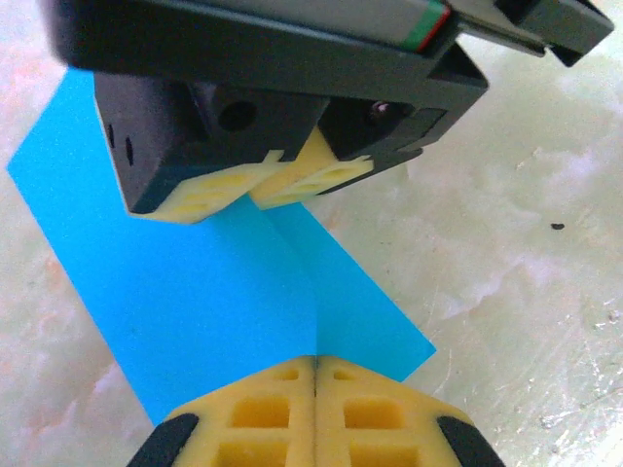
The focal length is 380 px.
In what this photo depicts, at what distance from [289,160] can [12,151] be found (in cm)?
19.8

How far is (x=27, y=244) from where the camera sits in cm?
18.2

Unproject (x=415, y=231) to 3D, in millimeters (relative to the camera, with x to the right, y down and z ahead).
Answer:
(36, -1, 134)

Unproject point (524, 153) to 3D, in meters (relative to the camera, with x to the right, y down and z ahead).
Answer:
(0.072, -0.027, 0.129)

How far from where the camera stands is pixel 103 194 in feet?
0.540

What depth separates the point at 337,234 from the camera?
0.464 feet

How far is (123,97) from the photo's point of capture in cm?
6.9

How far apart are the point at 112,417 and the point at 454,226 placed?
0.495 feet

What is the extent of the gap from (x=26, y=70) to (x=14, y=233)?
9.2 centimetres

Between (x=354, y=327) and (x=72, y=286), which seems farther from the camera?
(x=72, y=286)

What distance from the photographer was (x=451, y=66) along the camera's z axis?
0.212ft

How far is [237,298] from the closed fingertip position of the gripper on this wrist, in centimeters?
5.0

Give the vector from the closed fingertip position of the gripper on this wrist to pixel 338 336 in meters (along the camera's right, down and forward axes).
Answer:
(0.008, 0.004, 0.032)

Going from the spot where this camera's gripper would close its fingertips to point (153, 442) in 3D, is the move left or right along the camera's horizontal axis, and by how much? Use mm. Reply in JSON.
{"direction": "left", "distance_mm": 25}

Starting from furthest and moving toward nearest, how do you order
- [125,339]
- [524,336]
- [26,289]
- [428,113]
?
[26,289]
[125,339]
[524,336]
[428,113]

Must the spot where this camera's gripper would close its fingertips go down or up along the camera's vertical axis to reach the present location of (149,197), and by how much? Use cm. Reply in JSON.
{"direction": "up", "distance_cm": 3.7}

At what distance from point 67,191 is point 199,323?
0.092 meters

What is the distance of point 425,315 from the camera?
5.03 inches

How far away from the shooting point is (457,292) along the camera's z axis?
0.127 meters

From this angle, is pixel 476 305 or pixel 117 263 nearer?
pixel 476 305

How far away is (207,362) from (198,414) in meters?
0.078

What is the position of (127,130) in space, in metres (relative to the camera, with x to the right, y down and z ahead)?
(-0.034, -0.019, 0.070)

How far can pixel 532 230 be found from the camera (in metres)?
0.124

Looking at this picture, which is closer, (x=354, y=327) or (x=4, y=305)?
(x=354, y=327)

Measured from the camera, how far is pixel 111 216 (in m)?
0.162

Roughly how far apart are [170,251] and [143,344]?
1.51 inches

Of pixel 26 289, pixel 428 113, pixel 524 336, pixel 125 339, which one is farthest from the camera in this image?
pixel 26 289
